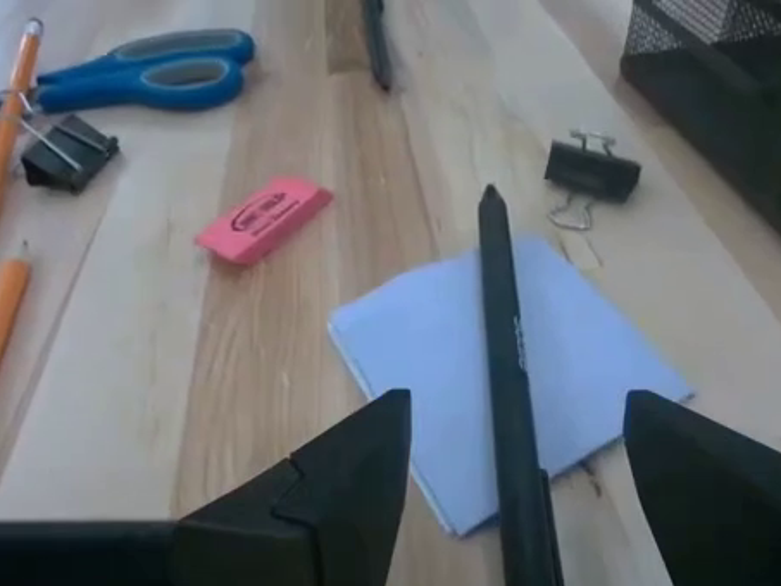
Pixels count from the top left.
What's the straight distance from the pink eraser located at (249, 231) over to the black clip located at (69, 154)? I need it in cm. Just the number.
9.5
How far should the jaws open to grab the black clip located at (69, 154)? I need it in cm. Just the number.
3.3
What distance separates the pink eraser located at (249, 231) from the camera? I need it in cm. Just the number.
19.3
